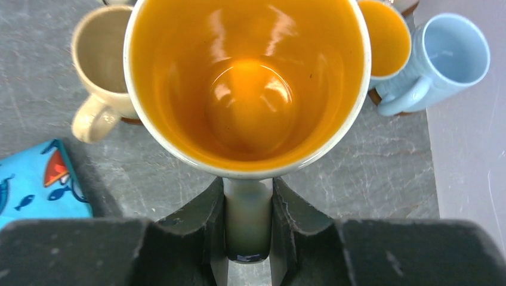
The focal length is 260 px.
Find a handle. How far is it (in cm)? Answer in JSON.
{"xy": [97, 118], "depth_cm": 23.0}
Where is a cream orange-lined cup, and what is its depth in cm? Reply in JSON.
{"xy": [248, 70], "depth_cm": 15.2}
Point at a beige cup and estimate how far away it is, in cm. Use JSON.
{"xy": [99, 32], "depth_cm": 23.8}
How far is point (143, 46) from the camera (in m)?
0.10
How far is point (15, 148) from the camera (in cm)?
28.5
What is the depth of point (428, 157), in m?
0.38
